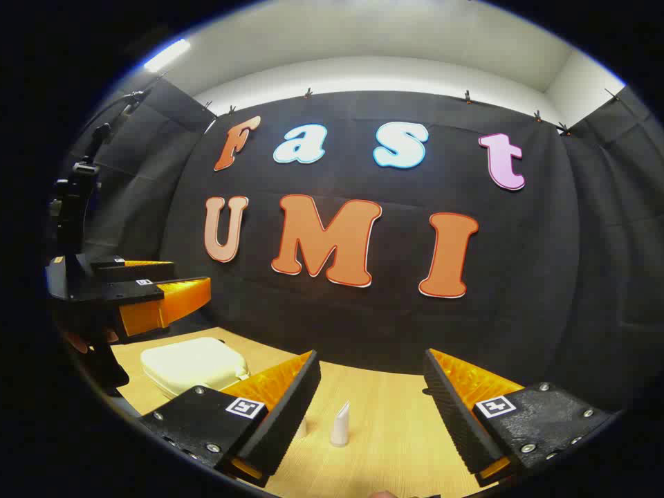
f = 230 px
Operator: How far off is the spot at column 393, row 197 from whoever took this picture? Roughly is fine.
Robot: 65 cm
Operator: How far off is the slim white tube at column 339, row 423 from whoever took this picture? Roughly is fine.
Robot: 28 cm
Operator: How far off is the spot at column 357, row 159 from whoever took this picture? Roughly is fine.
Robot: 69 cm
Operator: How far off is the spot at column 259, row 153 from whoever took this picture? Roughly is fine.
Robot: 82 cm
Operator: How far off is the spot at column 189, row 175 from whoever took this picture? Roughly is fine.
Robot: 97 cm
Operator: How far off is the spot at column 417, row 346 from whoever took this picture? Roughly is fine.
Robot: 62 cm
